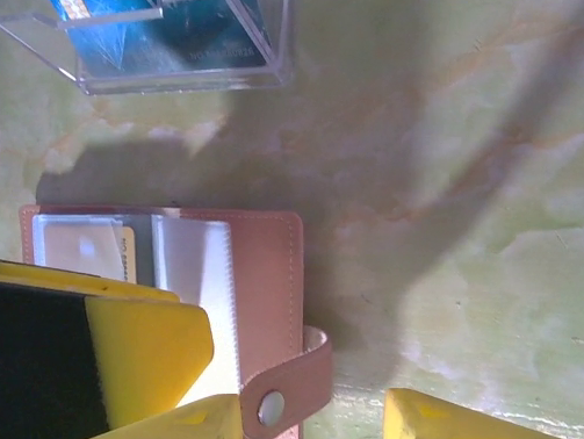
(1) Camera distance of the brown card holder located at <272, 271>?
Solution: 174 mm
(2) Of the blue credit card located at <144, 4> and pixel <139, 83>, which one is farther from the camera?
Solution: pixel <139, 83>
(3) distance from camera to pixel <496, 383>?
Solution: 151 mm
